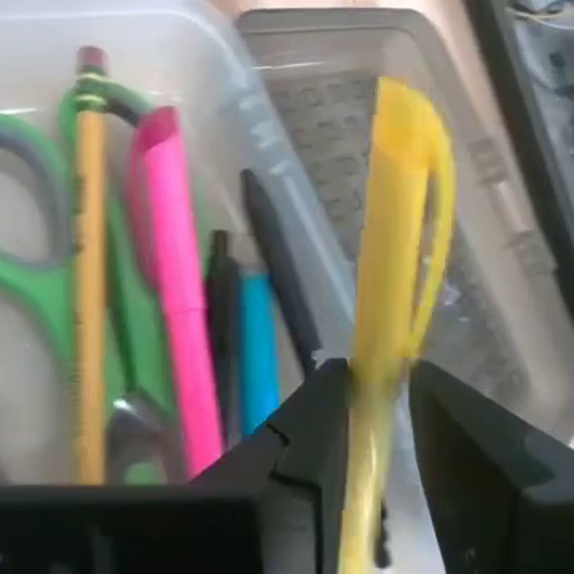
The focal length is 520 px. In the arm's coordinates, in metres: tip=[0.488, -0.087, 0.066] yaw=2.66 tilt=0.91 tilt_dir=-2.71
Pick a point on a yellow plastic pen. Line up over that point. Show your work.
Yellow plastic pen: at (397, 239)
Going straight down, the gripper lands at: (236, 404)
Error right in the image ≈ -0.015 m, after correcting for the viewing angle (in raw pixels, the point is right of the landing spot)
Error up in the image ≈ 0.022 m
Image right, in the arm's axes = (cos(yaw), sin(yaw)) = (cos(2.66), sin(2.66)) = (-0.886, 0.463)
Image up, in the arm's axes = (-sin(yaw), cos(yaw)) = (-0.463, -0.886)
Move = error right × image right + error up × image up = -0.015 × (-0.886, 0.463) + 0.022 × (-0.463, -0.886) = (0.003, -0.026) m
Target = tip + move = (0.488, -0.087) + (0.003, -0.026) = (0.491, -0.113) m
Length of the move = √(0.003² + (-0.026)²) = 0.026 m
Lined up already (within 0.02 m)? 0.026 ≥ 0.02, so no
